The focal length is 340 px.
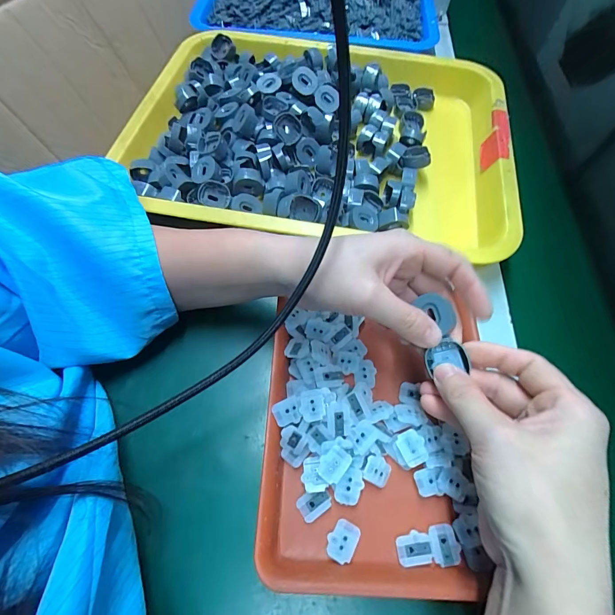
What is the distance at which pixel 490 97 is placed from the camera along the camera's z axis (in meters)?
0.380

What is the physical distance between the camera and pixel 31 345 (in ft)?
0.752

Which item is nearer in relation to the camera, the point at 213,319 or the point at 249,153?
the point at 213,319

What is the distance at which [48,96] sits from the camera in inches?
15.07

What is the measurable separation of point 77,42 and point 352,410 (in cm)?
50.5

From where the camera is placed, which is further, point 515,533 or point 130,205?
point 130,205

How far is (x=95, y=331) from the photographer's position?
9.55 inches

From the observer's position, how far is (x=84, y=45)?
1.317ft

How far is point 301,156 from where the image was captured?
357 millimetres

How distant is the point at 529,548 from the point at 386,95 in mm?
429

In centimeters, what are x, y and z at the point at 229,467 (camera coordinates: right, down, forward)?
(-5.5, 11.2, 24.1)

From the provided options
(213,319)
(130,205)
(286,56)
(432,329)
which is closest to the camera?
(432,329)

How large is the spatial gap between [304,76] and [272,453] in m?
0.376

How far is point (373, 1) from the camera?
444mm

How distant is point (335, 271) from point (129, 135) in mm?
301

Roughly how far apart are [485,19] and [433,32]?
22.6 cm

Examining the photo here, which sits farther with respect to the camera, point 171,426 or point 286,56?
point 286,56

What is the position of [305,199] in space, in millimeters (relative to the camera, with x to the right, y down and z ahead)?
(-1, -97, 308)

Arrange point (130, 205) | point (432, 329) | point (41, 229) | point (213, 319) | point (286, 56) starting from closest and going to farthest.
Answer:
1. point (432, 329)
2. point (41, 229)
3. point (130, 205)
4. point (213, 319)
5. point (286, 56)

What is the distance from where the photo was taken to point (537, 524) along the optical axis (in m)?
0.144

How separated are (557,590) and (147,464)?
0.231 meters

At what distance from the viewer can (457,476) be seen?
22.2cm

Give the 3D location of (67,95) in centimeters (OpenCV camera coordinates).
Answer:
(-27.5, -24.2, 39.3)
